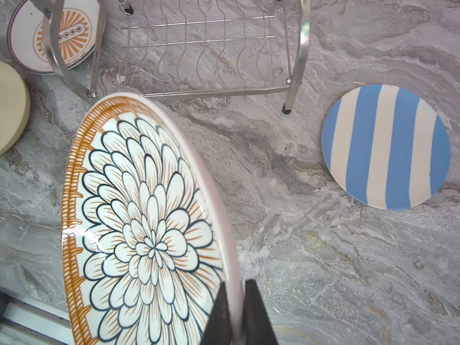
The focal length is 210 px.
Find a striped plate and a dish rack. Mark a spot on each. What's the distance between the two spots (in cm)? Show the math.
Striped plate: at (385, 137), depth ≈ 36.1 cm
Dish rack: at (206, 45), depth ≈ 41.5 cm
Offset across the image ≈ 36.2 cm
Depth offset = 41.5 − 36.1 = 5.4 cm
Distance = √(offset across the image² + depth offset²) = √(36.2² + 5.4²) = 36.6 cm
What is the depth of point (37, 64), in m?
0.417
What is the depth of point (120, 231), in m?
0.173
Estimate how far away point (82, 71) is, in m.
0.422
